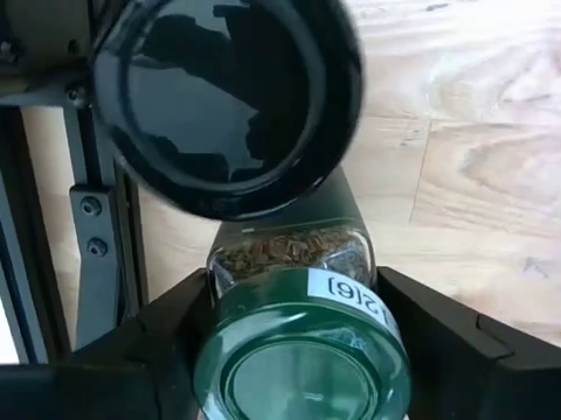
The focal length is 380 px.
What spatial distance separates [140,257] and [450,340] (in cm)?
16.0

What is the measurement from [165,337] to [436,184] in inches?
5.29

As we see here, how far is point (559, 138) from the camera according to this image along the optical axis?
15.1cm

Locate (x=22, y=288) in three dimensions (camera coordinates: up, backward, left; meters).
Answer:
(-0.042, -0.191, 0.137)

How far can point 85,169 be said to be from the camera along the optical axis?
162 millimetres

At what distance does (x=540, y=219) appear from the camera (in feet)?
0.539

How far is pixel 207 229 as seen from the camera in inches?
7.26

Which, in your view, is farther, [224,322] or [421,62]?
[421,62]

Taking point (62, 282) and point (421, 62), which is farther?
point (62, 282)

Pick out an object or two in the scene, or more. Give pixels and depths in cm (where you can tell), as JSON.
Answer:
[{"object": "black lid", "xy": [229, 106]}, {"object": "green lid", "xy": [300, 362], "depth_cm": 6.9}]

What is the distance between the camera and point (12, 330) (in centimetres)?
20.6

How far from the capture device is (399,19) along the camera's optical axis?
14.0 cm

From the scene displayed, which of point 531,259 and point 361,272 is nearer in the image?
point 361,272

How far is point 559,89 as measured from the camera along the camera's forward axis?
0.144m

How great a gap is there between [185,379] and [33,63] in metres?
0.103

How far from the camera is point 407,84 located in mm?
149

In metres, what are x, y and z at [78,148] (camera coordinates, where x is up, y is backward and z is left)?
(0.027, -0.159, 0.088)

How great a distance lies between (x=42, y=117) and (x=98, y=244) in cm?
6.7
